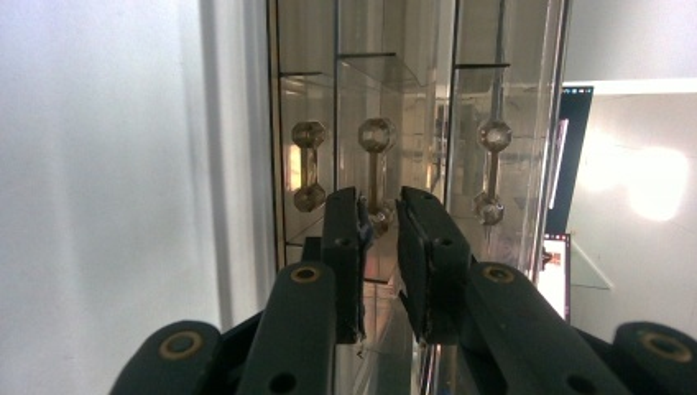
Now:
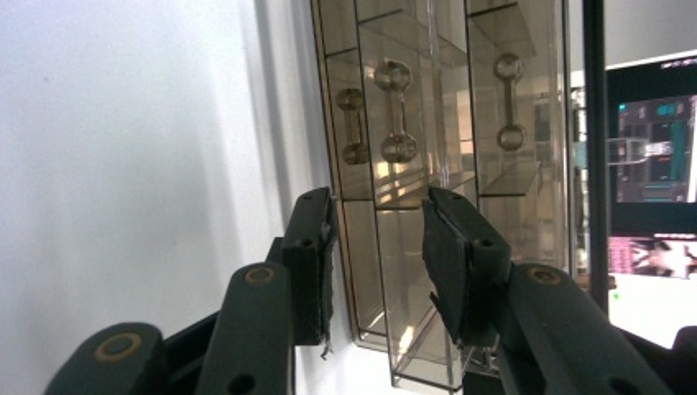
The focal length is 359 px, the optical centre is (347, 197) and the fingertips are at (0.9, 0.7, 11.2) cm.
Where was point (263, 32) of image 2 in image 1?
[208, 41]
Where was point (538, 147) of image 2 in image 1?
[512, 220]
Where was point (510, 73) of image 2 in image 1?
[498, 142]
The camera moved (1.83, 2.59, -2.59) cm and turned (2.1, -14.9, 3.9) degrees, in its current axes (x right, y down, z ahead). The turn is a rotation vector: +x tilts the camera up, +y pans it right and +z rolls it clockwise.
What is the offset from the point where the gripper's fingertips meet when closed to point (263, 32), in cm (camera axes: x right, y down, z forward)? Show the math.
In image 1: (208, 41)
Lens distortion: small
Without the rotation = (208, 41) rotated by (-2.1, 14.9, -3.9) degrees = (300, 72)
Shift in y = 72 − 32 = 40 px
Pixels from centre = 72 − 197 = -125 px
Depth = (focal length × move down − pixels from centre × move ahead) ÷ shift = (359 × 2.59 − (-125) × (-2.59)) ÷ 40 = (929.81 − 323.75) ÷ 40 = 606.06 ÷ 40 = 15.2 cm
Right of the camera = (x − centre x) × depth ÷ focal length = (263 − 347) × 15.2 ÷ 359 = -3.6 cm
Down from the camera = (y − centre y) × depth ÷ focal length = (32 − 197) × 15.2 ÷ 359 = -7.0 cm
From the fingertips = (right, down, depth) − fingertips = (-3.6, -7.0, 15.2) − (0.9, 0.7, 11.2) = (-4.5, -7.7, 4.0) cm
Between the fingers? no
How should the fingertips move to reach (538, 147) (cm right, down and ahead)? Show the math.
In image 1: (512, 220)
Lens distortion: small
Without the rotation = (512, 220) rotated by (-2.1, 14.9, -3.9) degrees = (646, 222)
Shift in x = 646 − 538 = 108 px
Pixels from centre = 646 − 347 = 299 px
Depth = (focal length × move right − pixels from centre × move ahead) ÷ shift = (359 × 1.83 − 299 × (-2.59)) ÷ 108 = (656.97 − (-774.41)) ÷ 108 = 1431.38 ÷ 108 = 13.3 cm
Right of the camera = (x − centre x) × depth ÷ focal length = (538 − 347) × 13.3 ÷ 359 = 7.1 cm
Down from the camera = (y − centre y) × depth ÷ focal length = (147 − 197) × 13.3 ÷ 359 = -1.9 cm
From the fingertips = (right, down, depth) − fingertips = (7.1, -1.9, 13.3) − (0.9, 0.7, 11.2) = (6.2, -2.6, 2.1) cm
Between the fingers? no
